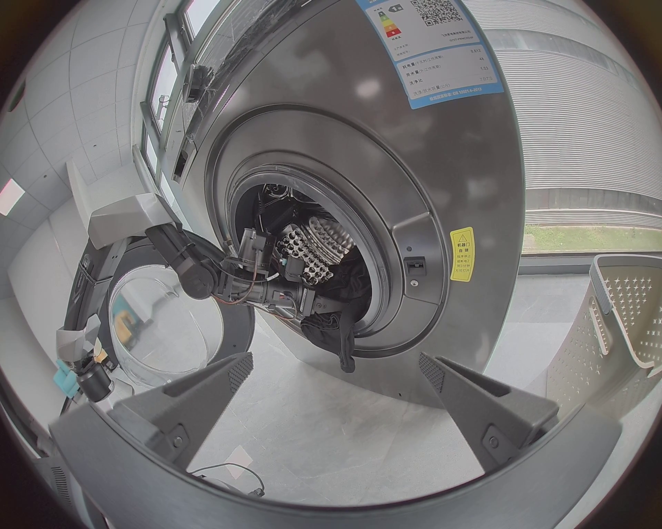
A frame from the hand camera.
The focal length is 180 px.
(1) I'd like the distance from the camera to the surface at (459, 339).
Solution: 187 millimeters.
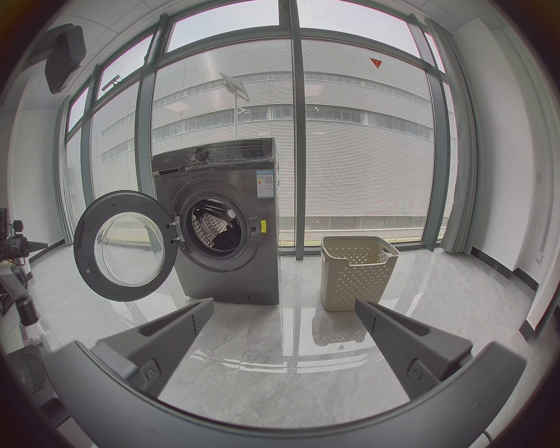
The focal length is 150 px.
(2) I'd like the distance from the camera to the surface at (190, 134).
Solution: 1099 millimeters.
